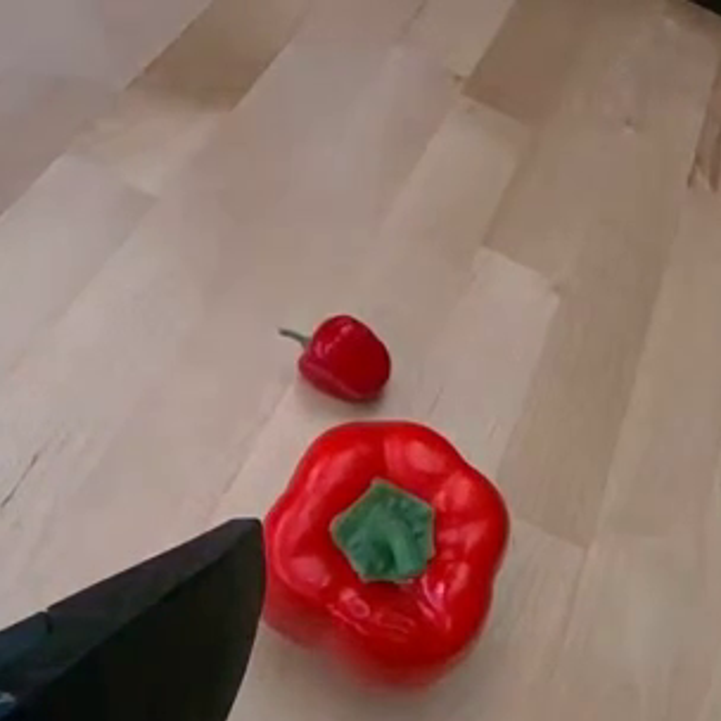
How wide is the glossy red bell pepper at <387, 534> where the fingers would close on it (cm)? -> I'd put it at 7 cm.
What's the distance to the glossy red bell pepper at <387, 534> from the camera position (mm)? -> That's 215 mm.
